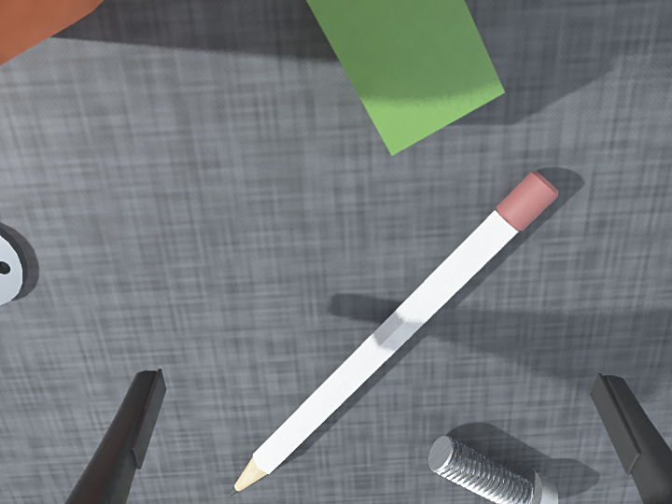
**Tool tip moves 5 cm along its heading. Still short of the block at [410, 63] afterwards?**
No.

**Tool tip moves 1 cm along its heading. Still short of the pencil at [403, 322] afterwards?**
Yes.

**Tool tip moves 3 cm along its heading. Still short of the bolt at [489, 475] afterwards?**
No.

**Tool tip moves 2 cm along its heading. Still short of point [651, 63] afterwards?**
Yes.

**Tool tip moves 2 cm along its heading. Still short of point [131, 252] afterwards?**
Yes.

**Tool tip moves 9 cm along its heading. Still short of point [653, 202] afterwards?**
No.

